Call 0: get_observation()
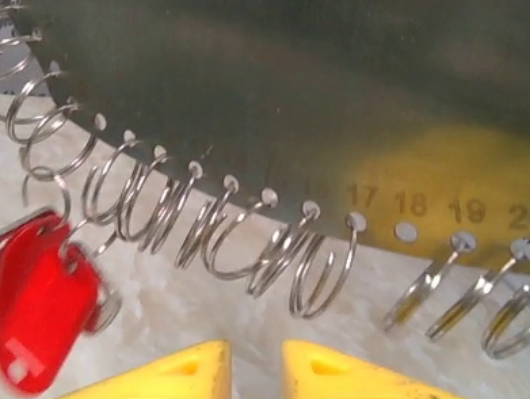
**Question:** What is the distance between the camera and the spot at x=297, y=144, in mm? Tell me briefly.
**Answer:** Maybe 103 mm.

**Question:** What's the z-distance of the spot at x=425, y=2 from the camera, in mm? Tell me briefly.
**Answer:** Its depth is about 82 mm.

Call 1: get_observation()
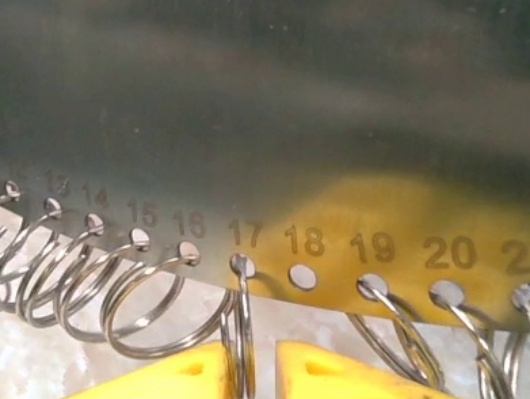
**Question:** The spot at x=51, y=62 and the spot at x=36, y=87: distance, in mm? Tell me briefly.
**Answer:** The distance is about 6 mm.

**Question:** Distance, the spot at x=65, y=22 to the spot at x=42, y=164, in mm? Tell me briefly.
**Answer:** Around 27 mm.

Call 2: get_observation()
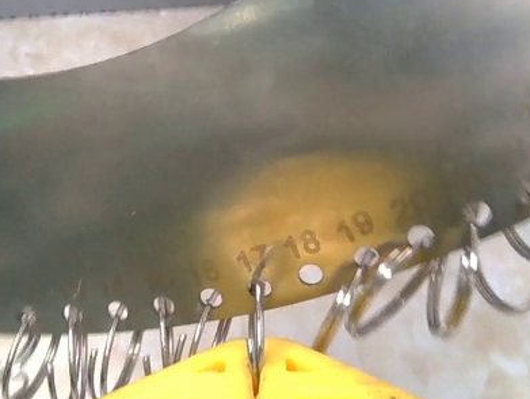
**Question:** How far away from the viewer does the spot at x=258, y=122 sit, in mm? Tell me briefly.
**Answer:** 91 mm from the camera.

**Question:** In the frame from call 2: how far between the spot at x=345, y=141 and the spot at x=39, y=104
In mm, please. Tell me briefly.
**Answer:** Straight line: 53 mm.

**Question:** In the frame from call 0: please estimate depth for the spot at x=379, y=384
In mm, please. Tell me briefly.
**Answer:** That's 75 mm.

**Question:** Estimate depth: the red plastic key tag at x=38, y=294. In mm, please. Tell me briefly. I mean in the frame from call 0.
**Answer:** Somewhere near 137 mm.

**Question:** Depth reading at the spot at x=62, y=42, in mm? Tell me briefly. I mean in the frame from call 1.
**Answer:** I'd estimate 82 mm.

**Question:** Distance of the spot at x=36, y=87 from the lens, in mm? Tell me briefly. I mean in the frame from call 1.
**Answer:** 88 mm from the camera.

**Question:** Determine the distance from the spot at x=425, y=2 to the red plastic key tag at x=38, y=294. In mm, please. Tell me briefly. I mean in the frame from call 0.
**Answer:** It's about 114 mm.

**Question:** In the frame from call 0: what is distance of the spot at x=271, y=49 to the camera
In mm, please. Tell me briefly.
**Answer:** That's 98 mm.

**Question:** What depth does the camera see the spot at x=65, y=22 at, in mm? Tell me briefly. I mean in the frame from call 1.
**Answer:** Approximately 81 mm.

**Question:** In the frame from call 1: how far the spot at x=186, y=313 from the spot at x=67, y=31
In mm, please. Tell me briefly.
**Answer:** Roughly 350 mm in a straight line.

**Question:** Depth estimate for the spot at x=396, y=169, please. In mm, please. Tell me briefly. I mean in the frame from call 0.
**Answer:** Its depth is about 94 mm.

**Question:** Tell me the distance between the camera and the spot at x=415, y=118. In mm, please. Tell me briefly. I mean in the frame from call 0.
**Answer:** About 89 mm.

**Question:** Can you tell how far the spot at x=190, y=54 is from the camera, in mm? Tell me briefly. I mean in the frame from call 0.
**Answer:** It's 107 mm away.

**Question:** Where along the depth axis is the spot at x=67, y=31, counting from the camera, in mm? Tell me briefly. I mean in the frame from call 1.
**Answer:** I'd say 81 mm.

